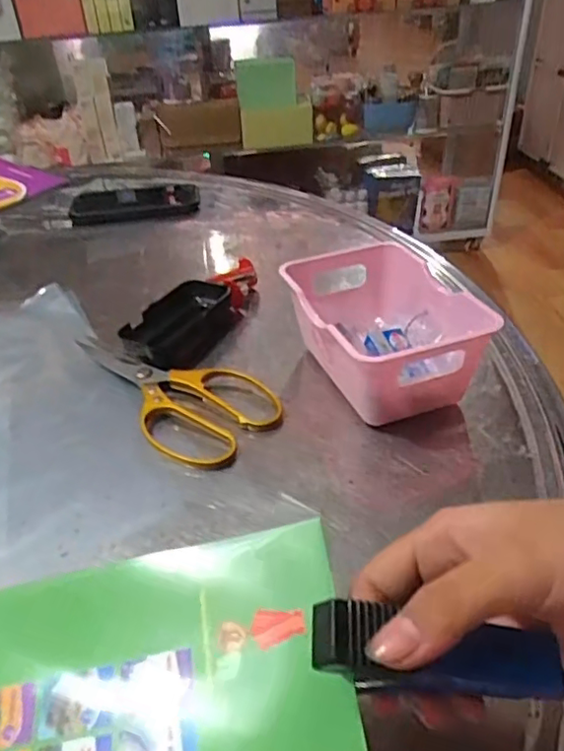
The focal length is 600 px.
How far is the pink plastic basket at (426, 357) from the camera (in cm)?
44.6
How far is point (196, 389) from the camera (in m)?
0.459
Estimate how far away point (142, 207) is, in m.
0.746
